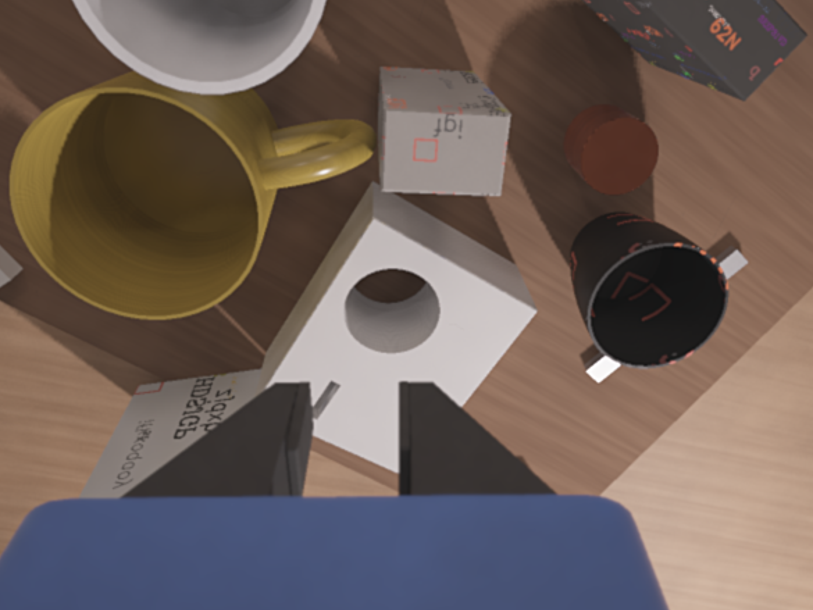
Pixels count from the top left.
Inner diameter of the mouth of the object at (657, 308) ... 2.0 in
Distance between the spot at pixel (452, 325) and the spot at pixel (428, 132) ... 3.6 in
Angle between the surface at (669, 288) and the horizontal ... 80°
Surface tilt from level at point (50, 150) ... 88°
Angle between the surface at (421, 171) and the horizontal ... 0°
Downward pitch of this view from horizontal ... 62°
